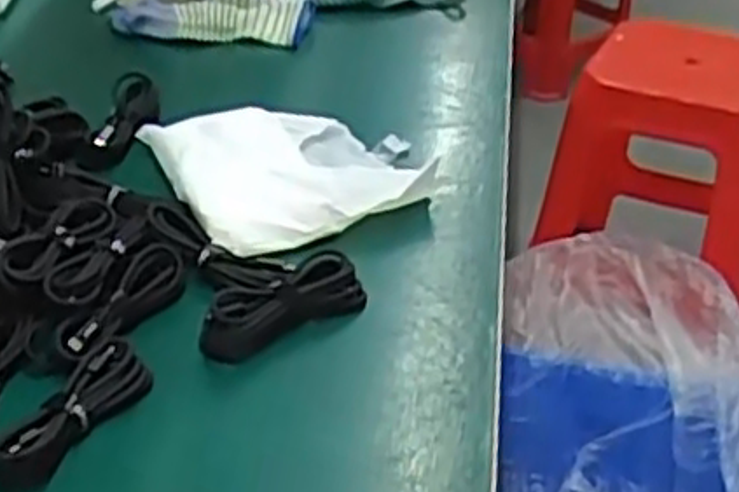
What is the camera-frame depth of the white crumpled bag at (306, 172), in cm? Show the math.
Opposite edges: (183, 203), (436, 158)
Actual span across the view: about 18.7 cm
Apparent span = sqrt((436 - 183)^2 + (203 - 158)^2) = 257 px
Focal length: about 1060 px
Depth = focal length * actual span / apparent span = 1060 * 18.7 / 257 = 77.1 cm
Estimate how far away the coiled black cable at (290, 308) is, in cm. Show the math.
Opposite edges: (198, 340), (355, 273)
Actual span across the view: about 10.2 cm
Apparent span = sqrt((355 - 198)^2 + (340 - 273)^2) = 171 px
Depth = focal length * actual span / apparent span = 1060 * 10.2 / 171 = 63.2 cm
